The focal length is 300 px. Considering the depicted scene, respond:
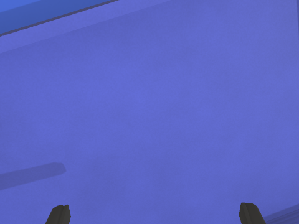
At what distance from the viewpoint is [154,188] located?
169 millimetres

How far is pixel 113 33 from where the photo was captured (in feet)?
0.440

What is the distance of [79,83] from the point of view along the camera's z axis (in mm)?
140

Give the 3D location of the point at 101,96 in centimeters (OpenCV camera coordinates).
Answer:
(-2.3, -0.7, 14.4)

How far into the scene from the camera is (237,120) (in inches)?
6.42

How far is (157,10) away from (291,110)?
0.310 feet

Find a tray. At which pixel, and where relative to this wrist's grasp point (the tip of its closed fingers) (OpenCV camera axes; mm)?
[161,115], offset (4, -37, 35)

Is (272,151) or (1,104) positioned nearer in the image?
(1,104)

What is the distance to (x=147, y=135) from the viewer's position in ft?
0.513

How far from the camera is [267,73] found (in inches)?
6.13

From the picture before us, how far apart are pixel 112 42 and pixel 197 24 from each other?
0.133ft

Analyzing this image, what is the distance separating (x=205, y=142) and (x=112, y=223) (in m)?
0.071

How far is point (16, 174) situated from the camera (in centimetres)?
15.1

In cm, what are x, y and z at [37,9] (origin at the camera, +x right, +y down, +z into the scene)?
(-4.7, -4.3, 12.8)

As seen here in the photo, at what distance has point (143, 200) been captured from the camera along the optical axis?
171 millimetres

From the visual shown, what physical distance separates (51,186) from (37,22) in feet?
0.269

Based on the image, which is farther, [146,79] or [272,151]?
[272,151]

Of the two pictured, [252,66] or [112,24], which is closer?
[112,24]
